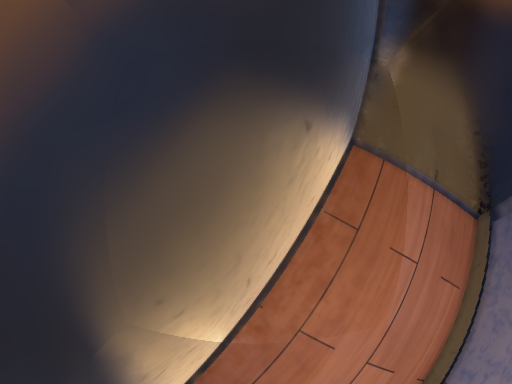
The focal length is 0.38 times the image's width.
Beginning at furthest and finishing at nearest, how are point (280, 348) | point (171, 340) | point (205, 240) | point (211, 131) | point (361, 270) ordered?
1. point (361, 270)
2. point (280, 348)
3. point (171, 340)
4. point (205, 240)
5. point (211, 131)

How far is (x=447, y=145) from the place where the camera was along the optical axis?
37.0 centimetres

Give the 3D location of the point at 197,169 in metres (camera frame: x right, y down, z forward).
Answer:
(-0.023, -0.009, 0.073)

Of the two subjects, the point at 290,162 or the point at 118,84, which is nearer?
the point at 118,84

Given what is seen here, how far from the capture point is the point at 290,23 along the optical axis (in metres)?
0.069

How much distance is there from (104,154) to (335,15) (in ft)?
0.587

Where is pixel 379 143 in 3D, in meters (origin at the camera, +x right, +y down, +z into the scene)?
(0.440, -0.173, 0.576)

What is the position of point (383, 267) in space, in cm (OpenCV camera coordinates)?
(36.8, 21.8, 44.4)

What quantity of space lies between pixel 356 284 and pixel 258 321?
0.288 metres

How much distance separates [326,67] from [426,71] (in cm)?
43.2

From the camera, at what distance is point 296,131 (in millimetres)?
142

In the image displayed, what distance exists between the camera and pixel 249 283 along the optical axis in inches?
10.84

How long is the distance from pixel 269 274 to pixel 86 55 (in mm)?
467

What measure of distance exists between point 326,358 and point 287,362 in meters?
0.107

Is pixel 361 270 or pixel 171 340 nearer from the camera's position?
pixel 171 340

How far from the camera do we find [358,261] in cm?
47.0

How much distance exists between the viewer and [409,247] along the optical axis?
0.447 meters

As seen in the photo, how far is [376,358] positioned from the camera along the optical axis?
32.1 centimetres

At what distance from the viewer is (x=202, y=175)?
0.252 feet

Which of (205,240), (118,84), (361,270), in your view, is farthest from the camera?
(361,270)

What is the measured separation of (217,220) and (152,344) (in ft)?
0.383

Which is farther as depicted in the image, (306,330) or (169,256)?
(306,330)

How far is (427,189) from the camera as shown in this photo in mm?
510
